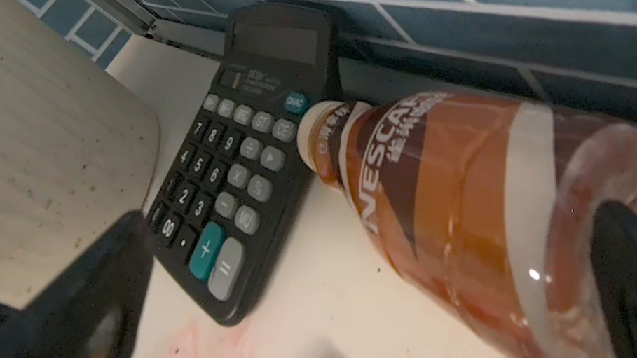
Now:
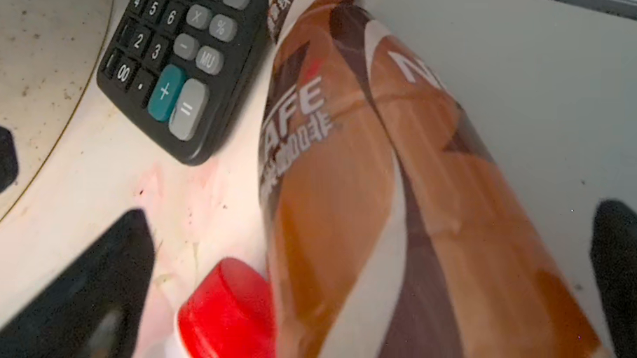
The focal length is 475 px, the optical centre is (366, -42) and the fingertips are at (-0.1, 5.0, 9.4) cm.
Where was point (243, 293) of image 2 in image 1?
out of view
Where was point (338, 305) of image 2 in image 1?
out of view
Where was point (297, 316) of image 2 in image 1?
out of view
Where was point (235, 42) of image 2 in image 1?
[270, 203]
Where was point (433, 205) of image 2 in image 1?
out of view
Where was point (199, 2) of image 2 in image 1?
[239, 161]
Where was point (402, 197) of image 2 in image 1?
out of view
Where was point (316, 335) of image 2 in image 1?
out of view
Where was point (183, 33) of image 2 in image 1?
[225, 191]
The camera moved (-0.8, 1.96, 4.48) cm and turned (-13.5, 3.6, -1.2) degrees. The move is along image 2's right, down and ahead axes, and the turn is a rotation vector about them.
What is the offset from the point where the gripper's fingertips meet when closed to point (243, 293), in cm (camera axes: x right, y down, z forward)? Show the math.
In image 1: out of view, so can't triangulate
Estimated depth ≈ 13.8 cm
Right of the camera ≈ -3.6 cm
Down from the camera ≈ 9.1 cm
Offset = (right, down, depth) − fingertips = (-3.6, 9.1, 13.8) − (-0.1, 5.0, 9.4) = (-3.5, 4.1, 4.4) cm
Between the fingers? no
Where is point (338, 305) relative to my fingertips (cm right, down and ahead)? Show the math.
In image 1: out of view, so can't triangulate
Estimated depth ≈ 8.1 cm
Right of the camera ≈ -0.5 cm
Down from the camera ≈ 5.5 cm
Offset = (right, down, depth) − fingertips = (-0.5, 5.5, 8.1) − (-0.1, 5.0, 9.4) = (-0.4, 0.5, -1.3) cm
Between the fingers? yes
